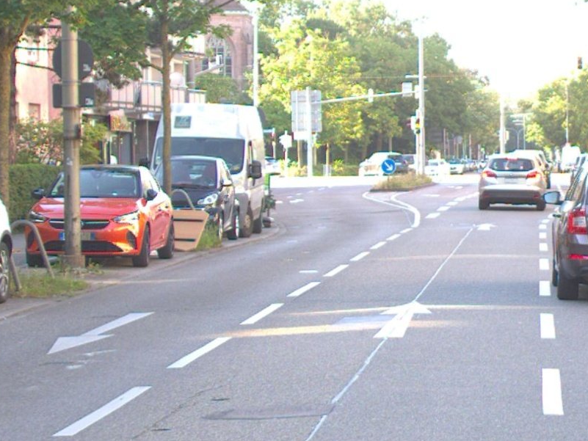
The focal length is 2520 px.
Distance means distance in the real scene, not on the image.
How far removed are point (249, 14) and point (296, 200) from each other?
17837 millimetres

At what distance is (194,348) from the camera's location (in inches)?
816

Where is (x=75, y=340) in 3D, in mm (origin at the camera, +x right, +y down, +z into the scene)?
(-1913, 1048, 22241)

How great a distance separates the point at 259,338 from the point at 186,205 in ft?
54.9

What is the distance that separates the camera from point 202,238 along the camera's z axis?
41278mm

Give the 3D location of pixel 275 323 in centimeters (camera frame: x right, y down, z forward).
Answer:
(-17, 94, 2313)

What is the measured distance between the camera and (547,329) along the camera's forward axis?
21.9 m

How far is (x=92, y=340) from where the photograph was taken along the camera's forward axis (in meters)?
22.0

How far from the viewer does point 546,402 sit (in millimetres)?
15746

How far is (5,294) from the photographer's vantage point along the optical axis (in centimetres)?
2893

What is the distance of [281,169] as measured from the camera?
4964 centimetres

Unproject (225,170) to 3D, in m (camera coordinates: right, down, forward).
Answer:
(-1.28, -0.93, 47.14)

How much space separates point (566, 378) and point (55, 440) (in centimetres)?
432

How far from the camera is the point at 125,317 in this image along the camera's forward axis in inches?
991

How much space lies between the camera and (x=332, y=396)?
16050mm

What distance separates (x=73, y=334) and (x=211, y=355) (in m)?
3.74
